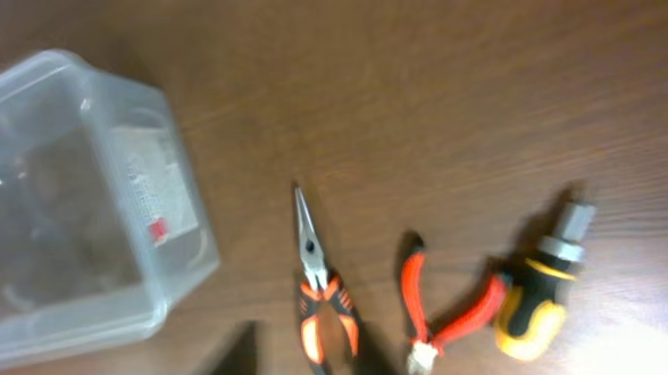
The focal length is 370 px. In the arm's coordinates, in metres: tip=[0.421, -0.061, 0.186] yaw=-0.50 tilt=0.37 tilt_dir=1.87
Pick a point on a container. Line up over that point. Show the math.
Container: pixel (82, 248)
Spot straight below the gripper: (375, 208)
Error right in the image ~ -0.288 m
Error up in the image ~ -0.058 m
Image right, in the arm's axes = (cos(yaw), sin(yaw)) = (cos(-0.50), sin(-0.50)) = (0.878, -0.479)
Image up, in the arm's axes = (-sin(yaw), cos(yaw)) = (0.479, 0.878)
Move = error right * image right + error up * image up = -0.288 * (0.878, -0.479) + (-0.058) * (0.479, 0.878) = (-0.281, 0.087) m
New position = tip + move = (0.421, -0.061) + (-0.281, 0.087) = (0.140, 0.026) m
Length of the move = sqrt((-0.281)**2 + 0.087**2) = 0.294 m
Lined up before the move (within 0.02 m)? 0.294 >= 0.02, so no
